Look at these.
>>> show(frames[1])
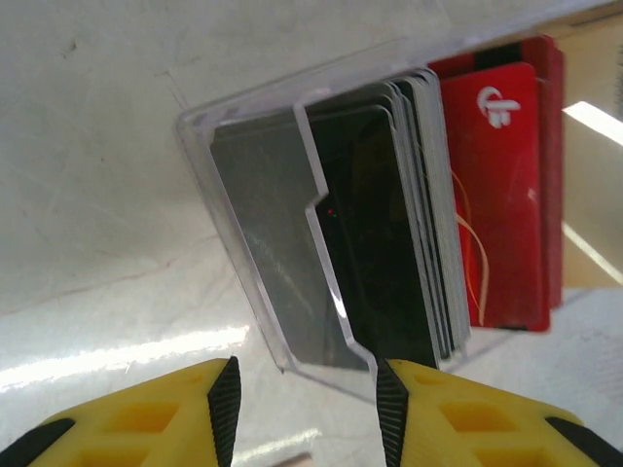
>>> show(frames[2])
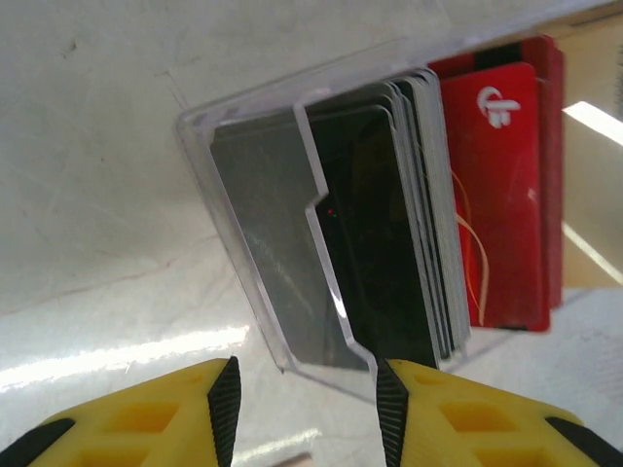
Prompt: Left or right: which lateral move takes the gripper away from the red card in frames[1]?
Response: left

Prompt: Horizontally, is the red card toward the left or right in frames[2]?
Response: right

